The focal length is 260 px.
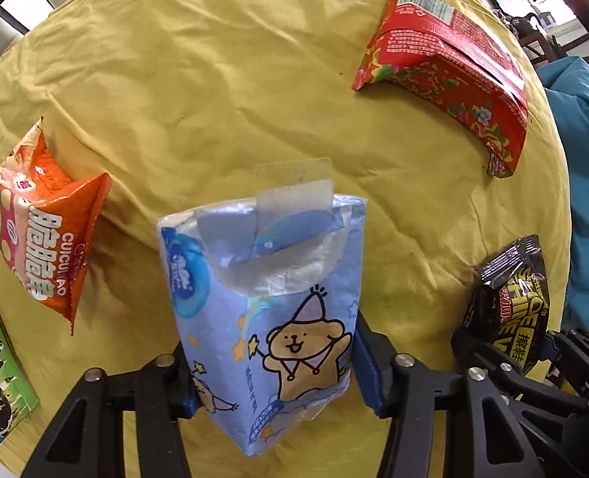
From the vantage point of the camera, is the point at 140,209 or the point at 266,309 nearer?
the point at 266,309

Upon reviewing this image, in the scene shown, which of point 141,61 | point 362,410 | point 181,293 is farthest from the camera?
point 362,410

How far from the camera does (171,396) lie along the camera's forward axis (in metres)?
0.061

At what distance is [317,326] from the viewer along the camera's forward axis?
0.081 meters

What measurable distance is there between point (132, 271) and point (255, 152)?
0.252 ft

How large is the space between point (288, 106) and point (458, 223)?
0.096 metres

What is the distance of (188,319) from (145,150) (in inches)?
3.05

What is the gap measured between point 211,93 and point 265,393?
120mm

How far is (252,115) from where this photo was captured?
3.70 inches

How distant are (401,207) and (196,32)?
0.422ft

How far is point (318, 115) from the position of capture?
0.096 metres

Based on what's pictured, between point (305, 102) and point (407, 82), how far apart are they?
53mm

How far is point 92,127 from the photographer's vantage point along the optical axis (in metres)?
0.088

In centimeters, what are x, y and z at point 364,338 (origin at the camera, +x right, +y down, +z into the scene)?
(2.7, 3.7, 8.8)

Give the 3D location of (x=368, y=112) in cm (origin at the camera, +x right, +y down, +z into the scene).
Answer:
(3.3, -5.5, 9.8)

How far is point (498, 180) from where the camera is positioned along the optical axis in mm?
109

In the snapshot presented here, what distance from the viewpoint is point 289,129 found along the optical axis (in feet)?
0.314

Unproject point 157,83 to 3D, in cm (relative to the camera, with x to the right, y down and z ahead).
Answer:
(-6.3, -7.3, 8.9)

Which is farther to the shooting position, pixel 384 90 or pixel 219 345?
pixel 384 90

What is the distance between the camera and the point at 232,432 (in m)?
0.069

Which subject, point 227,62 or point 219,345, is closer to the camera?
point 219,345

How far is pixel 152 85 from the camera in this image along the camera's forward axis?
0.089 m

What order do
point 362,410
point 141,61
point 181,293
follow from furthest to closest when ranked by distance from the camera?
1. point 362,410
2. point 141,61
3. point 181,293
